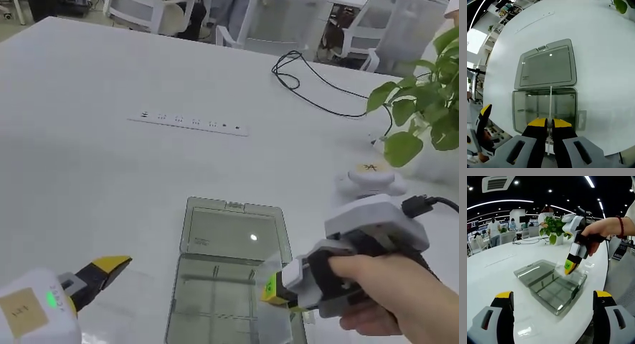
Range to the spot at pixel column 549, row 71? 16.5 cm
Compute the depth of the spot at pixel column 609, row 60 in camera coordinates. 13.0 cm
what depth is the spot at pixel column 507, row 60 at 31.8 cm
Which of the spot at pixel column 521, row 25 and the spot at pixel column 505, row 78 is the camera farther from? the spot at pixel column 521, row 25
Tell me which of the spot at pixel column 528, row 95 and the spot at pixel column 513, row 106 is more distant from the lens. the spot at pixel column 528, row 95
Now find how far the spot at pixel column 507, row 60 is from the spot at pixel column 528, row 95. 24.4 cm
